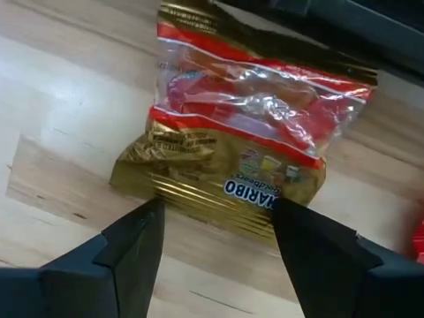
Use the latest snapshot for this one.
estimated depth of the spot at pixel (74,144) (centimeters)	9.3
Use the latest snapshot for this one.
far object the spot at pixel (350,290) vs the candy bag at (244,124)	candy bag at (244,124)
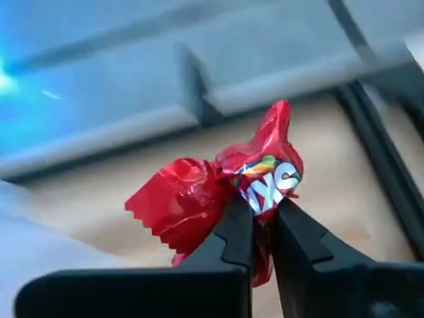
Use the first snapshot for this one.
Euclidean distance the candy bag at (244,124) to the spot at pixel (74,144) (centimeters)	5.7
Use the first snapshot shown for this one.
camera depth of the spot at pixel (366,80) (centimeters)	8.7
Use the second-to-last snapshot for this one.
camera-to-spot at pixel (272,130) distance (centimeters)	9.1
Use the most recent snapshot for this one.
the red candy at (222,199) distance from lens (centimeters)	9.9
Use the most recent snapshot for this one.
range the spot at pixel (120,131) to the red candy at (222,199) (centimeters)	25.8
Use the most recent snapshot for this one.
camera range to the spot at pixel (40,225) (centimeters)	31.6
